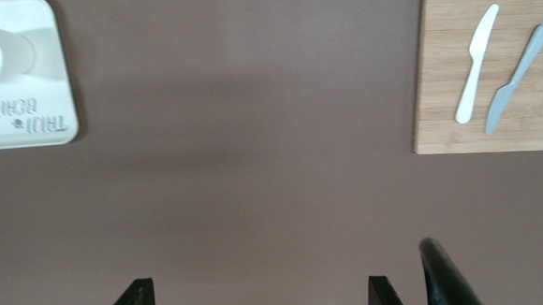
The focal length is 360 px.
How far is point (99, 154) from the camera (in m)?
0.58
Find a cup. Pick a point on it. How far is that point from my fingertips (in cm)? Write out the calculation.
Where the fingertips would meet: at (261, 282), depth: about 16.4 cm
Cup: at (8, 54), depth: about 50.8 cm
Forward = object depth - fingertip depth = 50.8 - 16.4 = 34.4 cm
Right of the fingertips: about -38.0 cm
Down from the fingertips: about -19.5 cm
Total distance = sqrt(forward^2 + right^2 + down^2) = sqrt(34.4^2 + (-38.0)^2 + (-19.5)^2) = 54.8 cm
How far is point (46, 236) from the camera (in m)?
0.61
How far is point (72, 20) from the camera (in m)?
0.52
